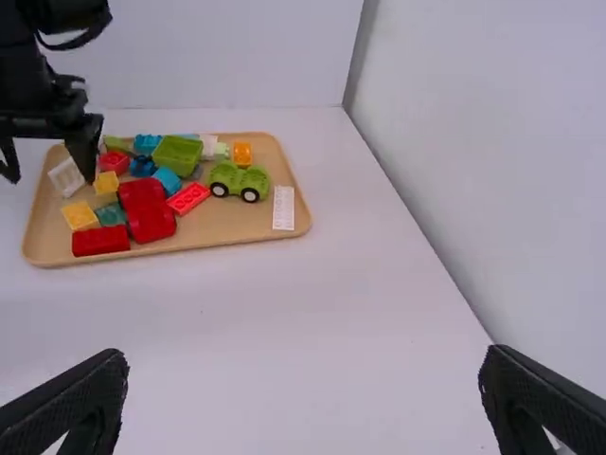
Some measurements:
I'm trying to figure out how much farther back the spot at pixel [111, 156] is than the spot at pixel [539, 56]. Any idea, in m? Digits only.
0.171
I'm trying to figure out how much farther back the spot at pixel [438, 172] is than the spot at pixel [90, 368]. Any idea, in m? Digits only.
0.503
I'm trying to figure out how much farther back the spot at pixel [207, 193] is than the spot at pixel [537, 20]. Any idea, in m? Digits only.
0.162
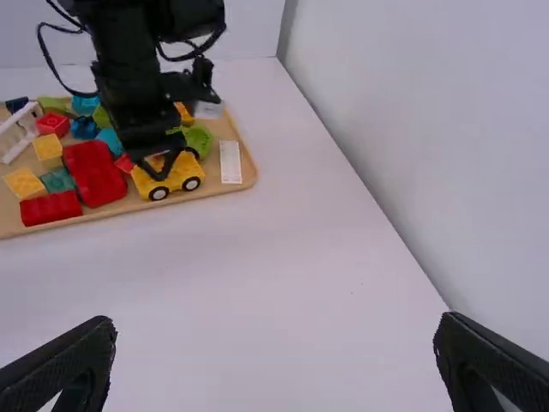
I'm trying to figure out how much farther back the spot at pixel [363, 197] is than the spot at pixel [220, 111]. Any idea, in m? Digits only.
0.126
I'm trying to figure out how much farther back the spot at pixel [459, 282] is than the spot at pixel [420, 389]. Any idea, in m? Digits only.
0.082
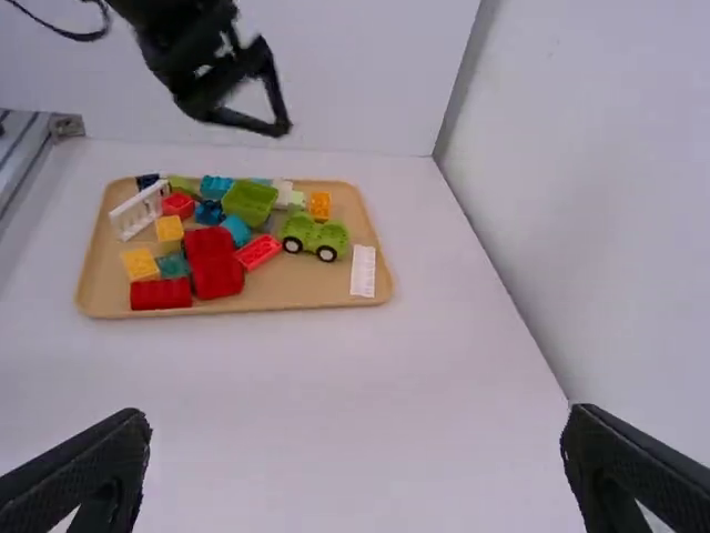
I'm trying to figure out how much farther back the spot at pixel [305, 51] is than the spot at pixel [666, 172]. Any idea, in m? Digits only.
0.263
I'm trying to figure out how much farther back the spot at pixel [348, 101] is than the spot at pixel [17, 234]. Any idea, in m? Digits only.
0.221
